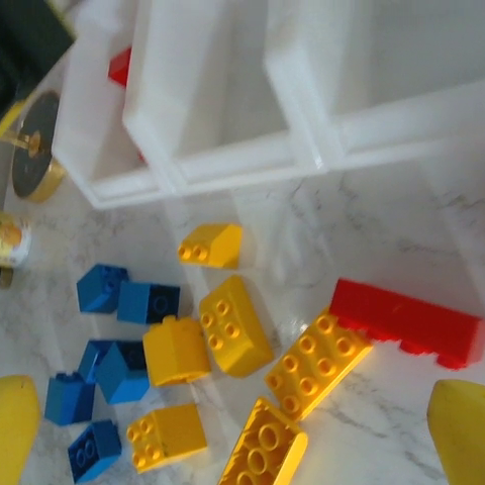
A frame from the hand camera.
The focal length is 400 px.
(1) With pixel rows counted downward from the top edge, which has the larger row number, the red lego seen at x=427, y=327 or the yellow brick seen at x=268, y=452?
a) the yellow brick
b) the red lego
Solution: a
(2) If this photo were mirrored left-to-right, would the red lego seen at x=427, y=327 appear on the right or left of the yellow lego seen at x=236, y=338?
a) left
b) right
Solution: a
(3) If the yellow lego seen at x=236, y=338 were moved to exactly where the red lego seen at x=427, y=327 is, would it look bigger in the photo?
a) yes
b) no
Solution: a
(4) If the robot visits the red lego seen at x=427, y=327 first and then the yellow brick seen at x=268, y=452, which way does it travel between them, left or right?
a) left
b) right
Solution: a
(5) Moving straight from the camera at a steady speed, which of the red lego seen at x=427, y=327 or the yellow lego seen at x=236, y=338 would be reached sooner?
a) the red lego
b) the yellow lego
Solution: a
